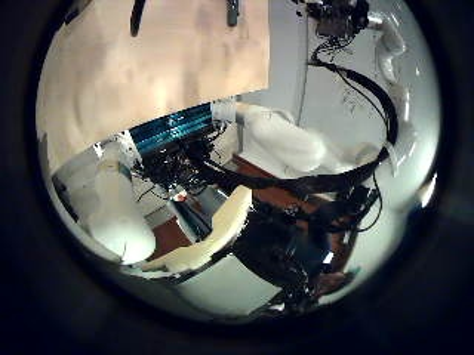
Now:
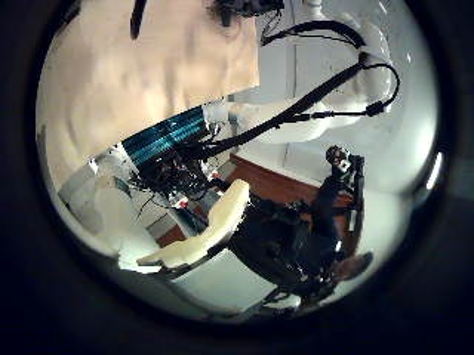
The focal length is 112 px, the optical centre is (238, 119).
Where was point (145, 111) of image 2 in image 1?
[155, 103]
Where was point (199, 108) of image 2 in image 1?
[207, 105]
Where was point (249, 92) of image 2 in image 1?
[258, 93]
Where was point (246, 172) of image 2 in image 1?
[247, 173]
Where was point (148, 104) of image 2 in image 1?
[159, 97]
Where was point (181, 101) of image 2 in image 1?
[190, 97]
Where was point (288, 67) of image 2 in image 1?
[297, 71]
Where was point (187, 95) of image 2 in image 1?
[196, 91]
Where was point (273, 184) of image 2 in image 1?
[273, 187]
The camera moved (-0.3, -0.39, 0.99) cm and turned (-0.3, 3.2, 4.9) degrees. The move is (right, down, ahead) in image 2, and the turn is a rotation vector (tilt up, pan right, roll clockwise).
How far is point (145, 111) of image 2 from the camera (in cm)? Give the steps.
Same point in image 1: (155, 103)
Lens distortion: too large to triangulate
Depth ≈ 24.6 cm
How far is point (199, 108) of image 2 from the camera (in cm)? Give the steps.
Same point in image 1: (207, 105)
Lens distortion: small
With the camera's turn undone = (207, 105) rotated by (0.3, -3.2, -4.9) degrees = (199, 107)
Disparity in y = 107 - 108 = -1 px, too small to triangulate
Depth ≈ 45.2 cm
